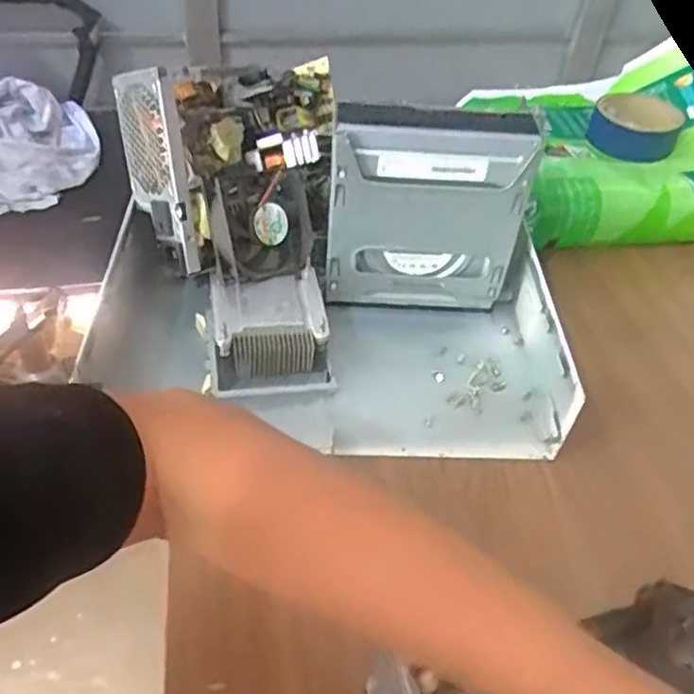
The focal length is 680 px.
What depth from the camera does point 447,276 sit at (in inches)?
22.16

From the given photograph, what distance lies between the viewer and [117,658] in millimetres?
1040

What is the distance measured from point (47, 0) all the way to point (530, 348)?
3.260 feet

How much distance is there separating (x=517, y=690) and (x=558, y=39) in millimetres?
1406

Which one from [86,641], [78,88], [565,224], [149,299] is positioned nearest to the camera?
[149,299]

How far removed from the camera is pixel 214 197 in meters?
0.503

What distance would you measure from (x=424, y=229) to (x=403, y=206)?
0.093ft

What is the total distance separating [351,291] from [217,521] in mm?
314

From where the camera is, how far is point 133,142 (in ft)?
1.855

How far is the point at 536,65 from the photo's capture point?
141.4cm

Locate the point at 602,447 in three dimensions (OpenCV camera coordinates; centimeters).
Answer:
(18.3, 7.2, 49.1)

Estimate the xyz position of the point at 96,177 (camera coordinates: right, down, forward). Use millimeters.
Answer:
(-410, -278, 1124)

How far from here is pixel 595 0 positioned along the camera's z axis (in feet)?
4.346

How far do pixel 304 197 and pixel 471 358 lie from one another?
188 millimetres

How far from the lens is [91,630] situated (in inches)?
41.96

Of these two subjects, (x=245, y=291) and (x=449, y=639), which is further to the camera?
(x=245, y=291)

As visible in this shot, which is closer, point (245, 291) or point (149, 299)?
point (245, 291)

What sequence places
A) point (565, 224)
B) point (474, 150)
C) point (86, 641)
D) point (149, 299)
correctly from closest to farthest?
point (474, 150) → point (149, 299) → point (565, 224) → point (86, 641)

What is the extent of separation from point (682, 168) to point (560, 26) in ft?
2.768

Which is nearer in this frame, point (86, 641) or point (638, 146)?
point (638, 146)

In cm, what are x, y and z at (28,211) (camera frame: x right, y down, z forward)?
(-47.0, -20.1, 101.3)

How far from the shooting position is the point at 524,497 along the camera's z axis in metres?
0.464

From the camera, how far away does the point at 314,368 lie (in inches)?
20.16
